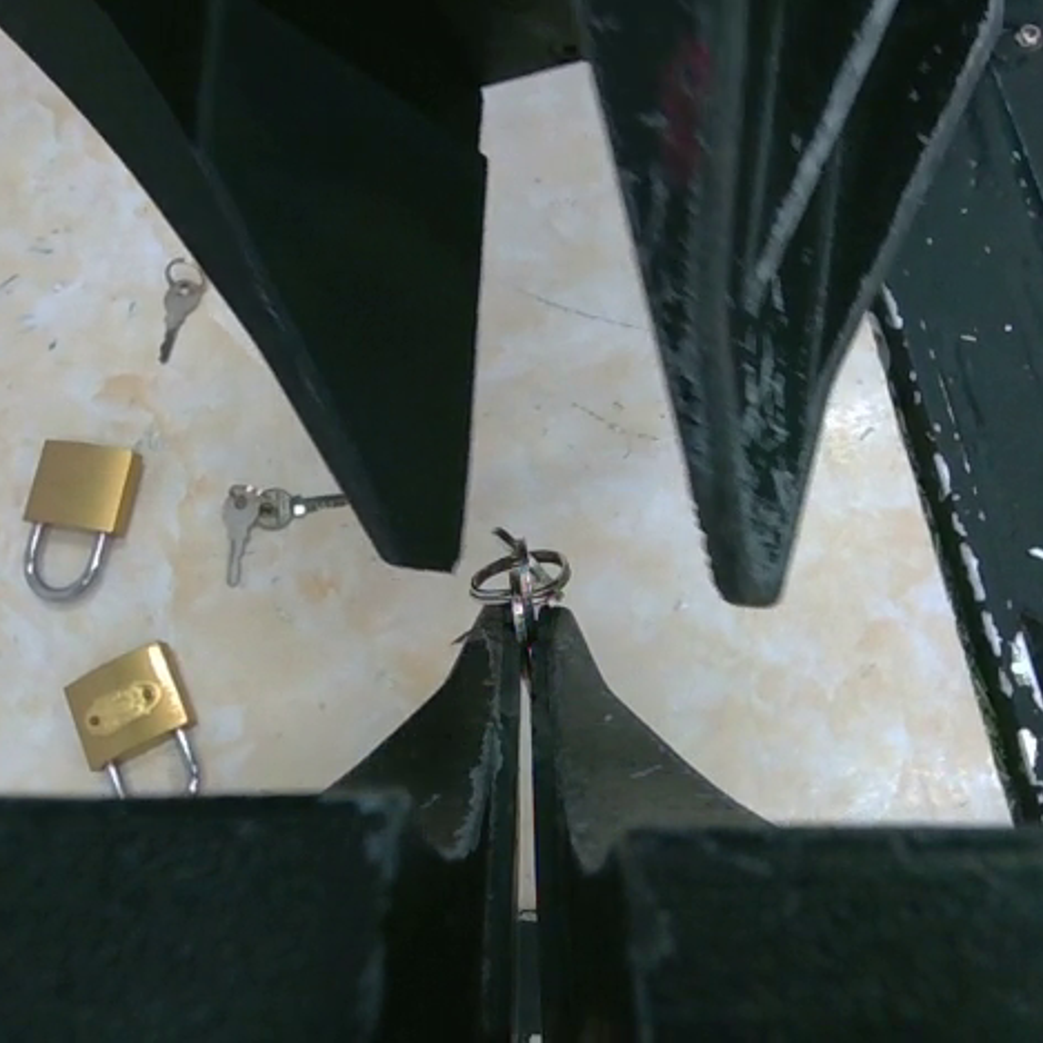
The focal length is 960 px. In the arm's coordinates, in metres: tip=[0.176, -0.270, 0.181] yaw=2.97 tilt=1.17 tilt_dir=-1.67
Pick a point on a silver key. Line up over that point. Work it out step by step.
Silver key: pixel (287, 508)
Going straight down, the gripper lands at: (628, 718)
Gap right in the image ≈ -0.119 m
Gap up in the image ≈ 0.075 m
Image right, in the arm's axes = (cos(yaw), sin(yaw)) = (cos(2.97), sin(2.97)) = (-0.985, 0.171)
Image up, in the arm's axes = (-sin(yaw), cos(yaw)) = (-0.171, -0.985)
Move = gap right * image right + gap up * image up = -0.119 * (-0.985, 0.171) + 0.075 * (-0.171, -0.985) = (0.104, -0.094) m
Goal = tip + move = (0.176, -0.270) + (0.104, -0.094) = (0.280, -0.364) m
Length of the move = sqrt(0.104^2 + (-0.094)^2) = 0.140 m
Lined up before moving (within 0.02 m)? 0.140 >= 0.02, so no
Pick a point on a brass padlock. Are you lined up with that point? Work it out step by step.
Brass padlock: pixel (85, 485)
Going straight down, the gripper lands at: (628, 718)
Gap right in the image ≈ -0.190 m
Gap up in the image ≈ 0.083 m
Image right, in the arm's axes = (cos(yaw), sin(yaw)) = (cos(2.97), sin(2.97)) = (-0.985, 0.171)
Image up, in the arm's axes = (-sin(yaw), cos(yaw)) = (-0.171, -0.985)
Move = gap right * image right + gap up * image up = -0.190 * (-0.985, 0.171) + 0.083 * (-0.171, -0.985) = (0.173, -0.114) m
Goal = tip + move = (0.176, -0.270) + (0.173, -0.114) = (0.349, -0.384) m
Length of the move = sqrt(0.173^2 + (-0.114)^2) = 0.207 m
Lined up (within 0.02 m)? 0.207 >= 0.02, so no
